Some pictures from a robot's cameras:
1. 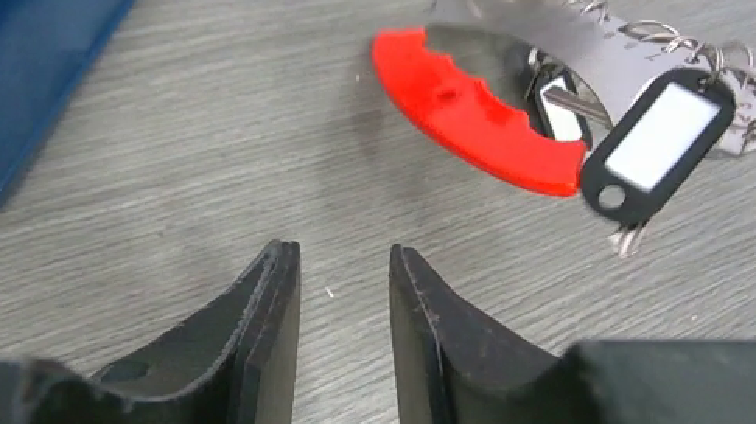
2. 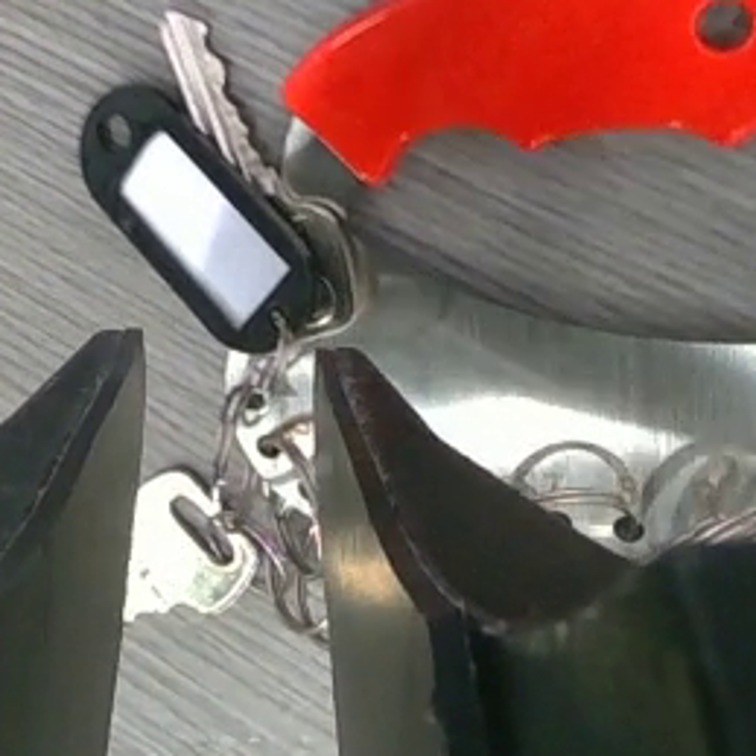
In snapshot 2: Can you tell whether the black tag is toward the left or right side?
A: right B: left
B
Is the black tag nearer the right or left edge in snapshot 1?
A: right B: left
A
